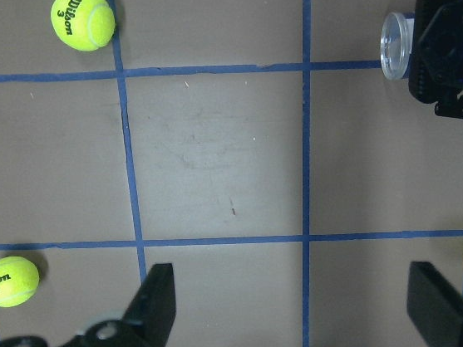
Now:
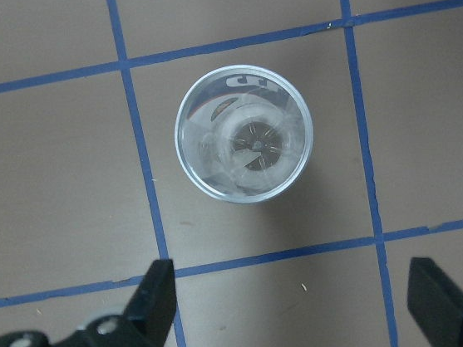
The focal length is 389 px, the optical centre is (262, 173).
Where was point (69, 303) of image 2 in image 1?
[215, 79]
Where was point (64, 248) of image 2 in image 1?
[218, 27]
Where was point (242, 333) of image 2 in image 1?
[359, 127]
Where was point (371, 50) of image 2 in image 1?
out of view
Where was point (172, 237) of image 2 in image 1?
[317, 30]
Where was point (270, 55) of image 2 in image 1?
out of view
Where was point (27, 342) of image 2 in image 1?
on the gripper
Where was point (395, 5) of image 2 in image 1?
out of view
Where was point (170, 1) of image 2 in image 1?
out of view
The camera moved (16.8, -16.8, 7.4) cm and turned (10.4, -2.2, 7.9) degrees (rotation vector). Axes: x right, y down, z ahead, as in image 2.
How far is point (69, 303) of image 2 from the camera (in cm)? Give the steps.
Match in image 1: (215, 79)
Lens distortion: small
Corrected for the turn = (215, 79) rotated by (-10.4, 2.2, -7.9) degrees = (224, 157)
Shift in x = 224 - 69 = 155 px
Pixels from centre = 224 - 262 = -38 px
Depth = (focal length × move right - pixels from centre × move ahead) / shift = (389 × 16.8 - (-38) × 7.4) / 155 = (6535.2 - (-281.2)) / 155 = 6816.4 / 155 = 44.0 cm
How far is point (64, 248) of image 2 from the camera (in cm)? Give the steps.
Match in image 1: (218, 27)
Lens distortion: small
Corrected for the turn = (218, 27) rotated by (-10.4, 2.2, -7.9) degrees = (221, 109)
Shift in x = 221 - 64 = 157 px
Pixels from centre = 221 - 262 = -41 px
Depth = (focal length × move right - pixels from centre × move ahead) / shift = (389 × 16.8 - (-41) × 7.4) / 157 = (6535.2 - (-303.4)) / 157 = 6838.6 / 157 = 43.6 cm
